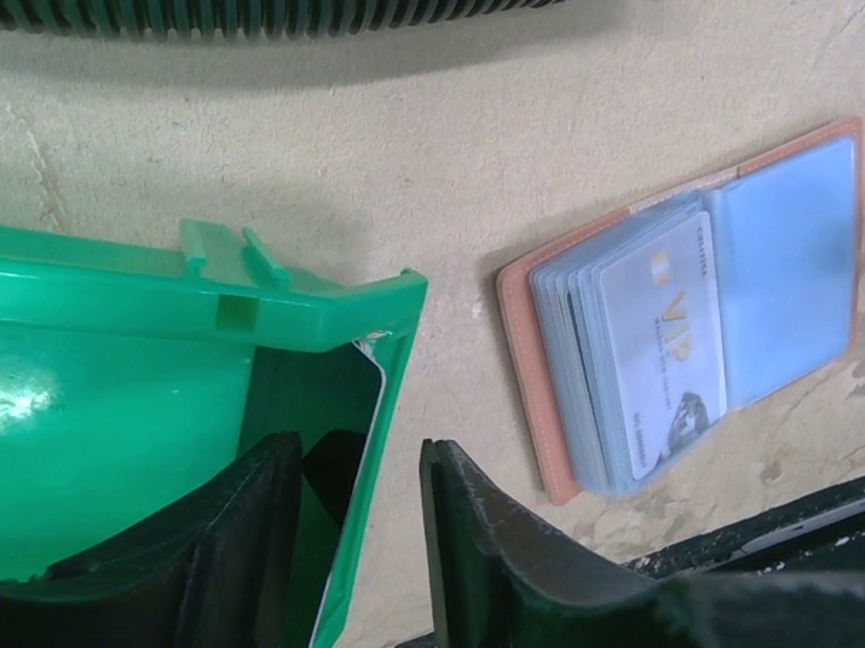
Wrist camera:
Can you tell if the card holder at (777, 205) is to the left of your hand? Return JSON.
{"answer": false}
Horizontal centring check: should the green plastic bin at (34, 376) move left or right, with the camera held still? Return JSON.
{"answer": "right"}
I need the image direction: is the card holder at (777, 205) up or down from the green plastic bin at (34, 376) in this shot? Return JSON.
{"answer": "up"}
